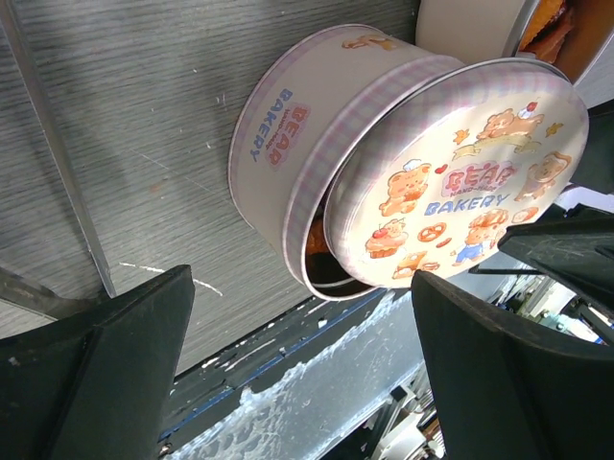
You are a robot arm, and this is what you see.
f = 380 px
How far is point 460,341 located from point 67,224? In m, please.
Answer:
About 0.158 metres.
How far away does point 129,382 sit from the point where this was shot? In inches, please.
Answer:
About 3.8 inches.
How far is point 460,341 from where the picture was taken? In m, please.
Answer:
About 0.102 metres.
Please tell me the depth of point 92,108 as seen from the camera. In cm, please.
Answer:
About 13.9 centimetres.
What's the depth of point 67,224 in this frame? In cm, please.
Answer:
About 15.9 centimetres.
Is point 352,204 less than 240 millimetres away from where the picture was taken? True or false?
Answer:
True.
